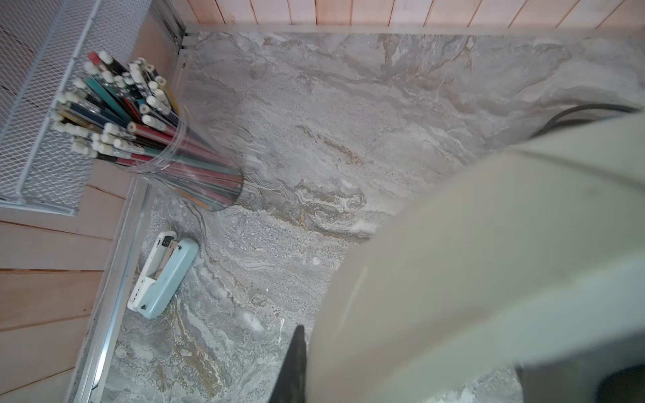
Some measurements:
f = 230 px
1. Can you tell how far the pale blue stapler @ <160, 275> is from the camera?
Approximately 0.299 m.
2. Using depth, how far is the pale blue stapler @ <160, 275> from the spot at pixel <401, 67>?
They're about 0.469 m apart.
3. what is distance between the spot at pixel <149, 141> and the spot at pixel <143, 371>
~0.291 m
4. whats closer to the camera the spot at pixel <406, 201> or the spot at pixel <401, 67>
It looks like the spot at pixel <406, 201> is nearer.
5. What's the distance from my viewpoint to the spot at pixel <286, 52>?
0.404 m from the camera.
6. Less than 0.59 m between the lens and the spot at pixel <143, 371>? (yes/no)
yes
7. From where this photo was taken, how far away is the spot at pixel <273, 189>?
Roughly 0.345 m from the viewpoint.
